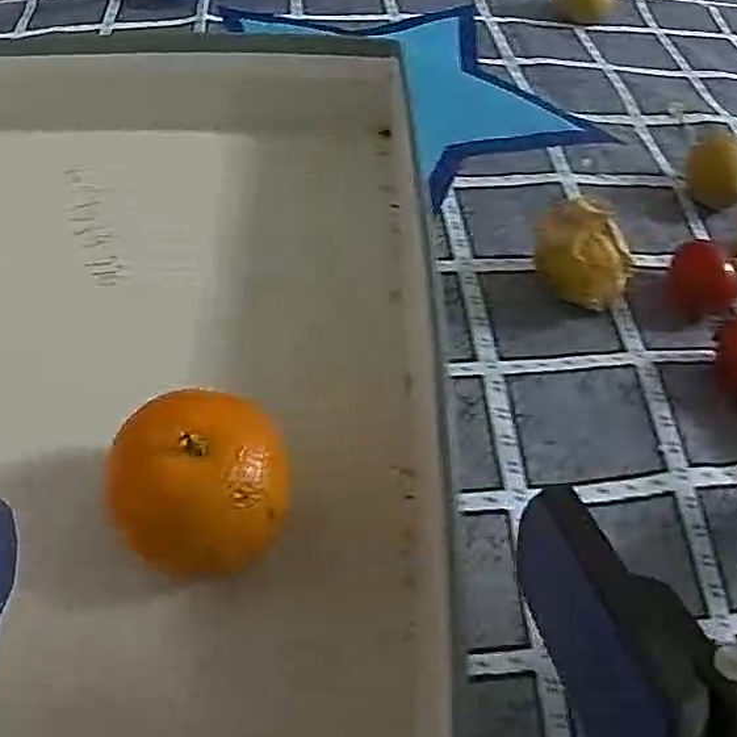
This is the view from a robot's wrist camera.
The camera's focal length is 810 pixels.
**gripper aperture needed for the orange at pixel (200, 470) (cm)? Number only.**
3.6

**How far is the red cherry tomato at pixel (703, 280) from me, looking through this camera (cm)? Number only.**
20.5

